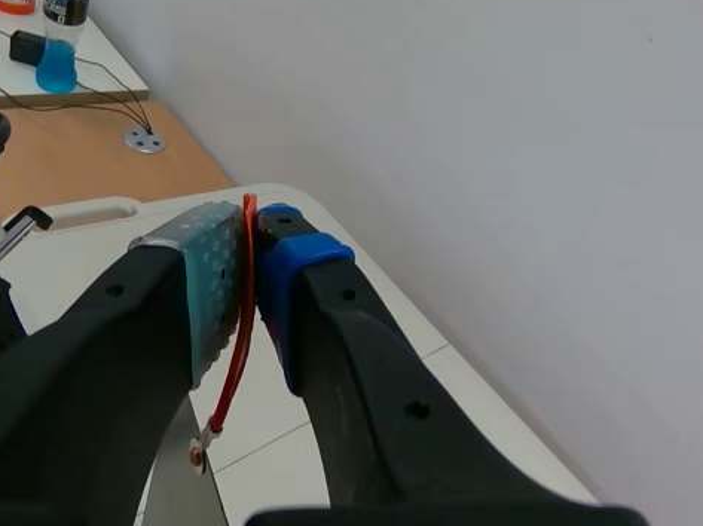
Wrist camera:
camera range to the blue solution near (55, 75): 1.02 metres
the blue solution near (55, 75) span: 0.09 metres
